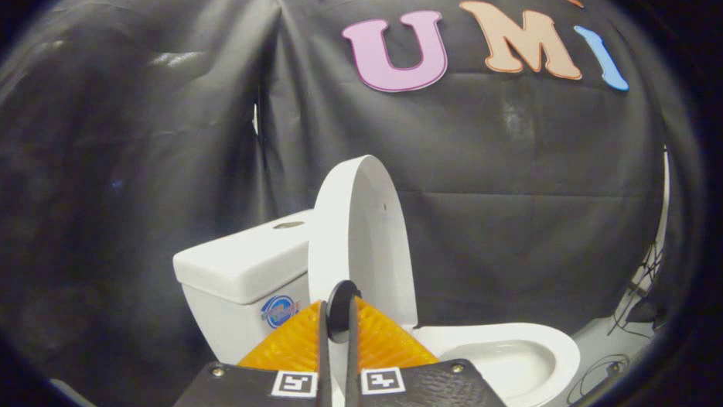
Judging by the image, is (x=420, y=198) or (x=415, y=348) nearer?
(x=415, y=348)

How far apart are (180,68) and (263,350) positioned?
0.645 metres

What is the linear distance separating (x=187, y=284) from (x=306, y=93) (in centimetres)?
72.5

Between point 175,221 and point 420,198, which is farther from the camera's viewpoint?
point 420,198

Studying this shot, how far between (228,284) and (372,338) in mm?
130

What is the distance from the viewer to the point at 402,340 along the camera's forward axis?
0.097 meters

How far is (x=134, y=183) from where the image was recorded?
331 millimetres

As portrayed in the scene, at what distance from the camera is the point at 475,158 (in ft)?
2.075

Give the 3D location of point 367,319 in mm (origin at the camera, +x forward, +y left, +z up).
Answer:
(116, -4, -67)

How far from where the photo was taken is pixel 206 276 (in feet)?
0.585

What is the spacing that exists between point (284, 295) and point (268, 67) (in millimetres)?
766

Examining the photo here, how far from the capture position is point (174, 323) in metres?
0.360

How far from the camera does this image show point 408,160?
27.35 inches

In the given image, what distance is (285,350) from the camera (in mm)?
86

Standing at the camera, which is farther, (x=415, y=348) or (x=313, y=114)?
(x=313, y=114)

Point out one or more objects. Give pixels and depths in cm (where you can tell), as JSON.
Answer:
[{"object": "bowl", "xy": [518, 360], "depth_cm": 33.9}, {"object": "tank", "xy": [243, 268], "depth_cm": 17.6}, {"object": "toilet lid", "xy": [362, 244]}]

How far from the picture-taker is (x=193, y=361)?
0.365m

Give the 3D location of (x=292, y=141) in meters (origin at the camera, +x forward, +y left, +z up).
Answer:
(0.669, 0.189, 0.200)
